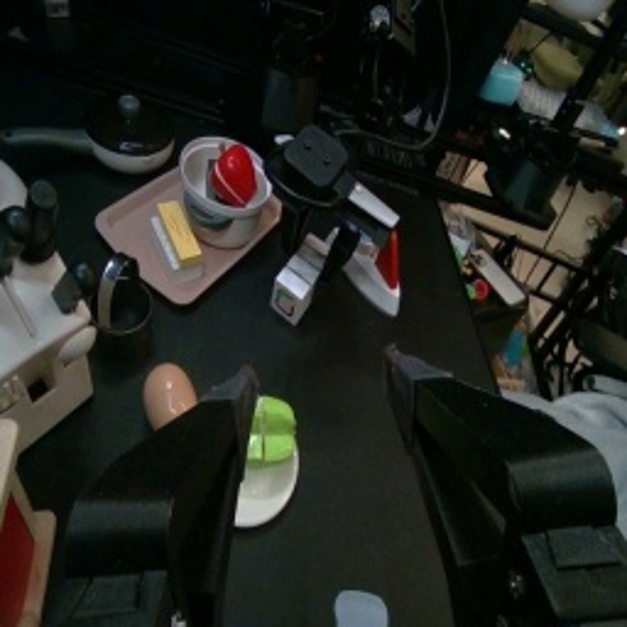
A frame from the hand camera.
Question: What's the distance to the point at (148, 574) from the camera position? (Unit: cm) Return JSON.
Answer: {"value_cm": 6.9}

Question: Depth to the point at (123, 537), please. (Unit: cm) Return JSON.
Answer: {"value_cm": 6.9}

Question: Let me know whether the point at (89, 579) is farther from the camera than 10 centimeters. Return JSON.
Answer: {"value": false}

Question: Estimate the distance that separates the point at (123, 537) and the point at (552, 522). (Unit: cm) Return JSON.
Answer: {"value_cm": 7.9}

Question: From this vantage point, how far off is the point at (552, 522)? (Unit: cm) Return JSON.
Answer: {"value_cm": 7.1}

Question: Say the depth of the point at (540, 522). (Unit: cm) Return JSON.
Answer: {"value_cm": 7.1}

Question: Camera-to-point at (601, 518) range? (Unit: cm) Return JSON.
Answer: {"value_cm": 7.2}

